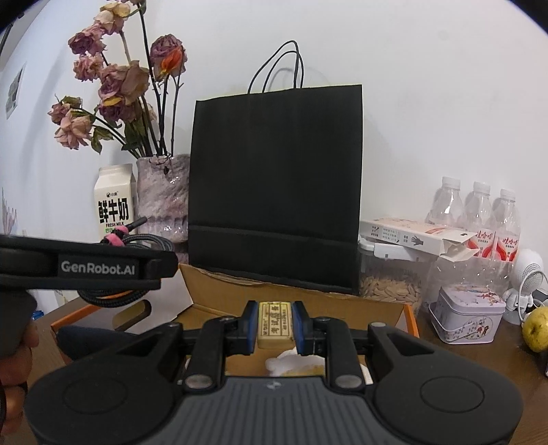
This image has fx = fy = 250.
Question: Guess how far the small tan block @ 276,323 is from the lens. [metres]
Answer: 0.113 m

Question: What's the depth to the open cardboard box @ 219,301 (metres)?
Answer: 0.359 m

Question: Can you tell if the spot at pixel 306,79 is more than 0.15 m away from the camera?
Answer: Yes

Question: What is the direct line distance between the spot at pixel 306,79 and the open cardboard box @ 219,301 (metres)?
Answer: 0.393 m

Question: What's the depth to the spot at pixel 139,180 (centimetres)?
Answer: 37.5 cm

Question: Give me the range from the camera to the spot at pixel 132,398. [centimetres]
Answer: 4.4 cm

